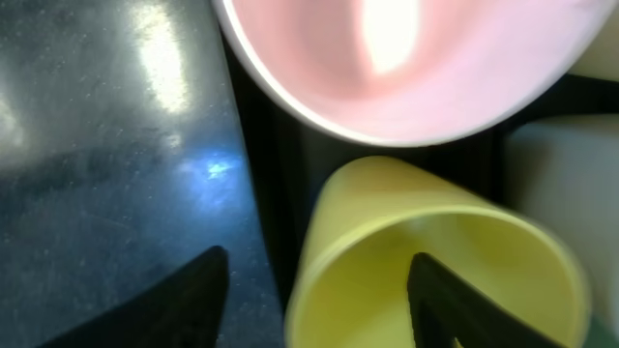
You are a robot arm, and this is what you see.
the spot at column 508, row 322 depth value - 0.061m
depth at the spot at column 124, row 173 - 0.157m
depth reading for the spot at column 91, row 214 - 0.161m
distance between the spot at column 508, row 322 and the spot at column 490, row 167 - 0.111m
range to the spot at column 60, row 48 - 0.141m
